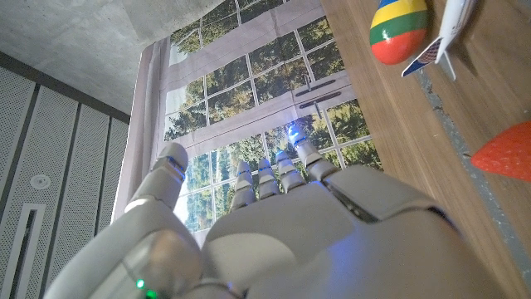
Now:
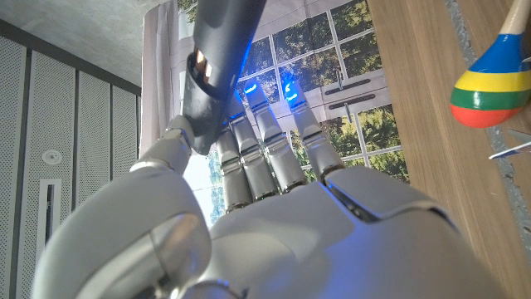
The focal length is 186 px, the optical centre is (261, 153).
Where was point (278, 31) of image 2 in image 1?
[253, 49]
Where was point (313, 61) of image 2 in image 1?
[283, 69]
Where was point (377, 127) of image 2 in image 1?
[346, 120]
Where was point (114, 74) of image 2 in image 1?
[114, 107]
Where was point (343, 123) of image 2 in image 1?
[314, 119]
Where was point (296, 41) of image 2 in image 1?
[269, 55]
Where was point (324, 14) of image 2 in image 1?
[292, 33]
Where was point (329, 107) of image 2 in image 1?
[300, 107]
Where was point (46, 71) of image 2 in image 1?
[50, 105]
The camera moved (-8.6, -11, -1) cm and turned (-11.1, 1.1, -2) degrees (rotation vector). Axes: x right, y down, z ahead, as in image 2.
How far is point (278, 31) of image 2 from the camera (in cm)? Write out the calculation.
Same point in image 1: (253, 49)
Lens distortion: small, but non-square pixels can throw off triangulation
Depth by eye: about 63.6 cm
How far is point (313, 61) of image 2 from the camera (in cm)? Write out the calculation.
Same point in image 1: (283, 69)
Lens distortion: small, but non-square pixels can throw off triangulation
Depth by eye: about 58.4 cm
